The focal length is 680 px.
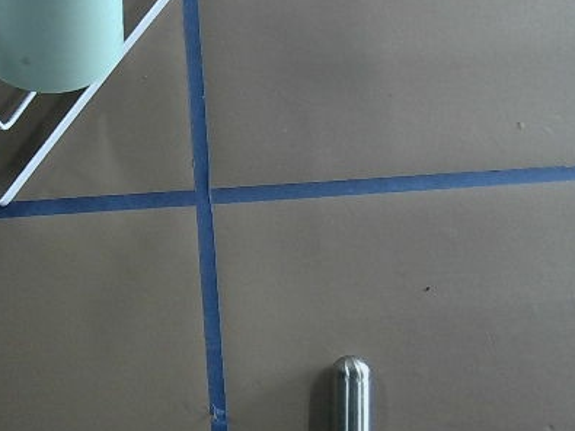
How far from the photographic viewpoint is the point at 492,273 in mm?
439

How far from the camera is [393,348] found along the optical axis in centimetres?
42.5

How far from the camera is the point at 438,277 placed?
434 mm

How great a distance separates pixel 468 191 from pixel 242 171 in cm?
14.3

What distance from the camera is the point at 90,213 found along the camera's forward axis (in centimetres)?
40.5

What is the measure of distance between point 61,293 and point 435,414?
0.790ft

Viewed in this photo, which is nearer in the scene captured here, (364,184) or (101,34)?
(101,34)

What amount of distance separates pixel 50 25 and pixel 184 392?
0.23m

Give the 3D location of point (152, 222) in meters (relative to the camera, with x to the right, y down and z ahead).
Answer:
(-0.083, 0.004, 0.410)

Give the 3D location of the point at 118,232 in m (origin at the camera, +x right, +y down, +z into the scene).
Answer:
(-0.103, 0.010, 0.407)

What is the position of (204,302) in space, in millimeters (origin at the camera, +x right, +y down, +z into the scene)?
(-51, 53, 411)

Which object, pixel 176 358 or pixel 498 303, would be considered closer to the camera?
pixel 176 358

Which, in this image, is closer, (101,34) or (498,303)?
(101,34)

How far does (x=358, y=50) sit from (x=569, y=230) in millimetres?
176

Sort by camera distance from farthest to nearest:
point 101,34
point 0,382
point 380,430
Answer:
point 380,430 → point 0,382 → point 101,34

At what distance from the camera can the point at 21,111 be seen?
0.40 meters

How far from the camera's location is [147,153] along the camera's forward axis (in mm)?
414

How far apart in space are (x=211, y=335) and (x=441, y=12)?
0.829 ft

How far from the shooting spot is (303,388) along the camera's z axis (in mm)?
415

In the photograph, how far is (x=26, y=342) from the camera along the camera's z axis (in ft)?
1.29

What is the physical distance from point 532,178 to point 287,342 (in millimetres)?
188

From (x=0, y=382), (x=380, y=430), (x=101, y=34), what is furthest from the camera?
(x=380, y=430)

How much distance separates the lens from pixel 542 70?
456mm
